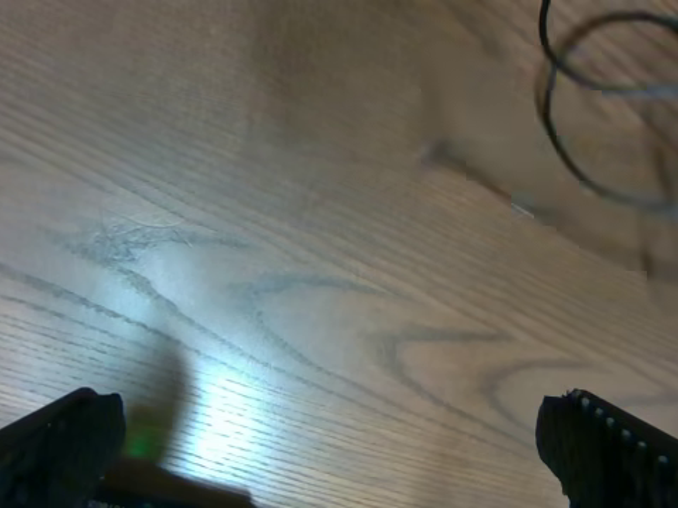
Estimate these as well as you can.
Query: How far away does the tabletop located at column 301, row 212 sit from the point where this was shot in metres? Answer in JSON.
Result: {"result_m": 0.313}
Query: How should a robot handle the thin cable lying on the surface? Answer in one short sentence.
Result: Grip it gently and lift it slowly so it doesn't kink or snag.
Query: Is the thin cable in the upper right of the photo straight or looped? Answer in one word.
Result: Looped
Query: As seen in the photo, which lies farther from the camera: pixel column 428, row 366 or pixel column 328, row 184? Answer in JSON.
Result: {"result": "pixel column 428, row 366"}
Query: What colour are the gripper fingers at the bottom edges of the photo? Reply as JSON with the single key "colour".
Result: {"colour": "black"}
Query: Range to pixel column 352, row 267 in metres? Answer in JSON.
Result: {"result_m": 0.329}
